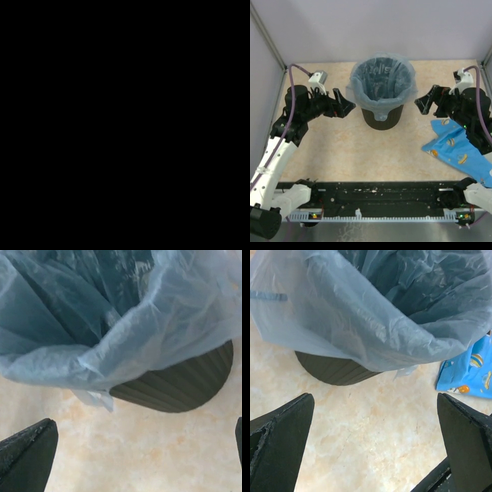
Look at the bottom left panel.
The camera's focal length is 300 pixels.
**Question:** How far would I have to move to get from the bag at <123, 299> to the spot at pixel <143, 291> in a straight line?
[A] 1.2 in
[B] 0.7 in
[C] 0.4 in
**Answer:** A

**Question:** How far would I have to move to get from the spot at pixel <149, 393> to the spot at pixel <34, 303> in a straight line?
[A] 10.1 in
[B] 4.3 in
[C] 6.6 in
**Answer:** C

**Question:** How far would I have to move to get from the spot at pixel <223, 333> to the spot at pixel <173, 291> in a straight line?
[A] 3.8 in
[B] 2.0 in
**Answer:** A

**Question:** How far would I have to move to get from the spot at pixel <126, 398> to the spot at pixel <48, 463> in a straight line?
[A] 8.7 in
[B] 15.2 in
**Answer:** A

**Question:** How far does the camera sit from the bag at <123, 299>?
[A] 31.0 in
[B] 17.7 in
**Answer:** B

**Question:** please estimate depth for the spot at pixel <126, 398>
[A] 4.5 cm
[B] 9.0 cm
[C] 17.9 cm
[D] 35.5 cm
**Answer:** D

